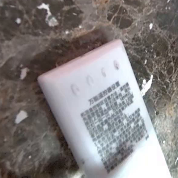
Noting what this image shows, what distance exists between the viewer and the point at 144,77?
5.63 inches

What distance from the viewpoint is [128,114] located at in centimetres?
11.8

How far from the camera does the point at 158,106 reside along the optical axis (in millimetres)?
150

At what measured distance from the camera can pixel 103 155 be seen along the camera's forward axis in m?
0.11

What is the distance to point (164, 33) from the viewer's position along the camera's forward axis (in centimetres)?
14.8

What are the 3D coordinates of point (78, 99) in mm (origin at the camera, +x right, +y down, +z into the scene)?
(-4, 4, 105)

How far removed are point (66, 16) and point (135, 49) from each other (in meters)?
0.05

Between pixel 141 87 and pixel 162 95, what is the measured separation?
0.02 metres

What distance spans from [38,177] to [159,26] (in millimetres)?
121

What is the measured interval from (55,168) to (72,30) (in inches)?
2.85

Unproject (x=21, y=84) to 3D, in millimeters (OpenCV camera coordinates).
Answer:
(-32, -3, 112)

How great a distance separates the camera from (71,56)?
0.12m

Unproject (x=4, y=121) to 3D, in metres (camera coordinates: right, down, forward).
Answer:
(-0.038, 0.014, 0.110)

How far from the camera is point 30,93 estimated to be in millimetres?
114

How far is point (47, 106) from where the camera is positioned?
118 mm

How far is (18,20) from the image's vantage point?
10.9 cm
